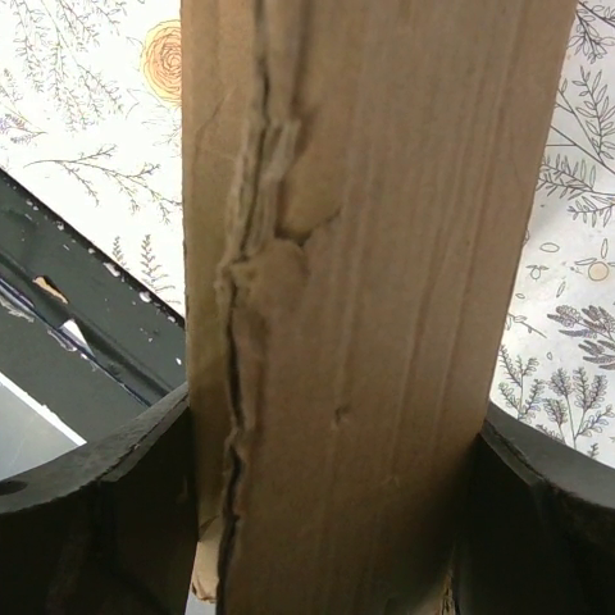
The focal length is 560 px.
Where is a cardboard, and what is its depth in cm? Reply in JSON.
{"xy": [374, 199], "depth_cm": 7.6}
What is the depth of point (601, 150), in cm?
24.6
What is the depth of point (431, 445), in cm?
9.7
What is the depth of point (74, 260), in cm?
32.9
